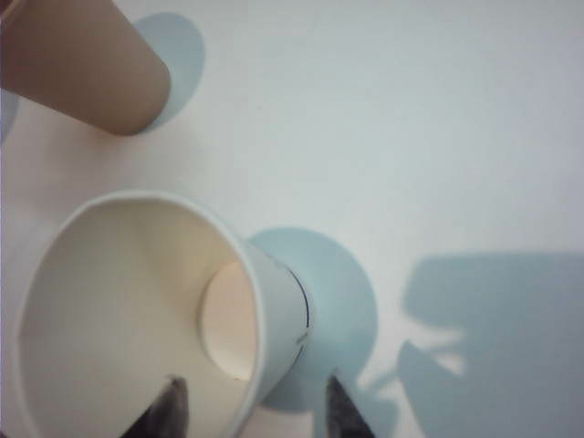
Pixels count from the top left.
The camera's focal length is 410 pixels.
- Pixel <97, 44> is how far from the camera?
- 17.6 centimeters.
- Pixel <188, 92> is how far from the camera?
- 23.2 centimeters.
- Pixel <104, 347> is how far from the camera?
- 13.1 centimeters.
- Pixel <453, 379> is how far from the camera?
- 15.6 centimeters.
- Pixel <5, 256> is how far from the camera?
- 24.7 centimeters.
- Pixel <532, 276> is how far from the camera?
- 15.6 centimeters.
